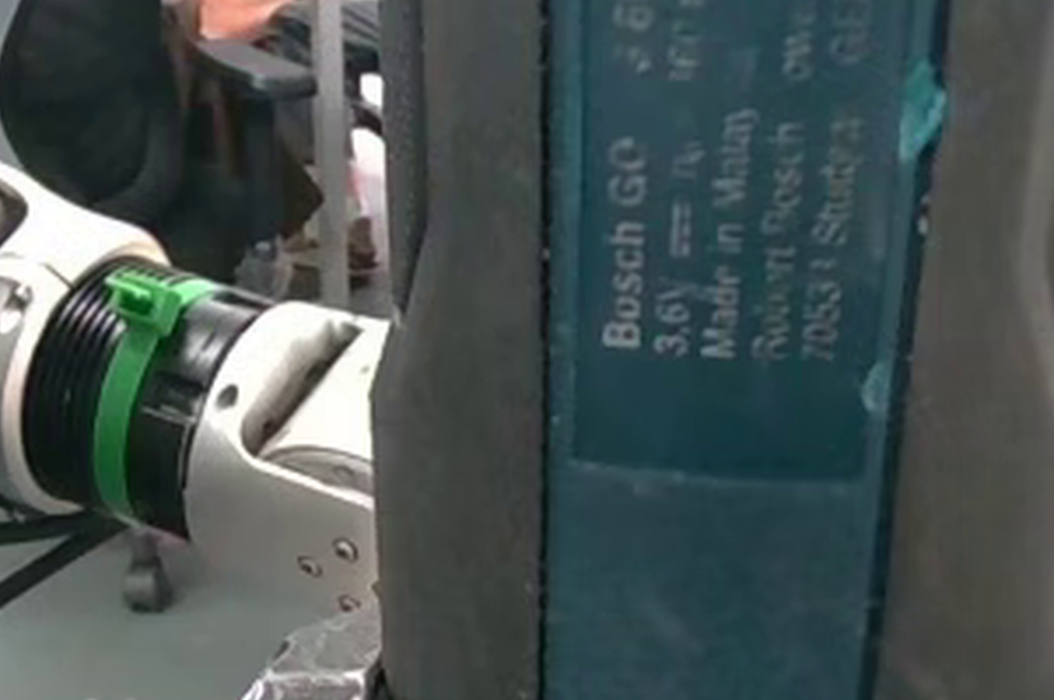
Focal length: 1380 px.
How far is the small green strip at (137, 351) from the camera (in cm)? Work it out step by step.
Real size ≈ 4.1 cm
Edge pixels: (94, 475), (162, 280)
Apparent size = √((162 − 94)² + (475 − 280)²) = 207 px
Depth = focal length × real size ÷ apparent size = 1380 × 4.1 ÷ 207 = 27.3 cm
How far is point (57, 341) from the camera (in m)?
0.27
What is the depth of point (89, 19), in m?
1.24
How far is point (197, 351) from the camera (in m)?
0.27
